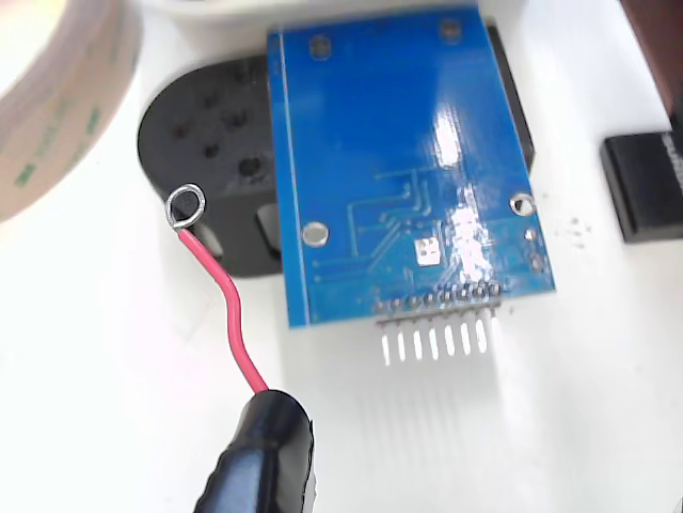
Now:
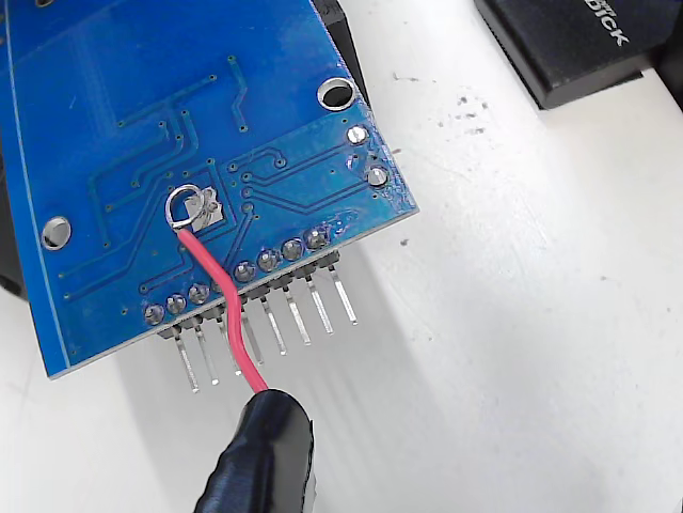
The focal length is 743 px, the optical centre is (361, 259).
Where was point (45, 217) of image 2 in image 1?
[308, 220]
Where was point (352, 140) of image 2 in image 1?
[526, 237]
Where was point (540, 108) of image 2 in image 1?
[625, 242]
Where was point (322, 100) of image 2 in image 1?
[513, 206]
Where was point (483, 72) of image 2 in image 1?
[594, 204]
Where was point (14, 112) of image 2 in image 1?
[288, 136]
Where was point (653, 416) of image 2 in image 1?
[644, 463]
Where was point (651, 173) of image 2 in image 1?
out of view
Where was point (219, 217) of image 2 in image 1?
[436, 259]
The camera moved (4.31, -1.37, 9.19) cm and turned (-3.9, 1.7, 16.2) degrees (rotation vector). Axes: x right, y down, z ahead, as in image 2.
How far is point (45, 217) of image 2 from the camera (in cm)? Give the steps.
In image 1: (308, 220)
Lens distortion: too large to triangulate
Depth ≈ 15.7 cm
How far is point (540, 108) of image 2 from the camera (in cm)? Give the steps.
In image 1: (625, 242)
Lens distortion: too large to triangulate
Depth ≈ 21.8 cm
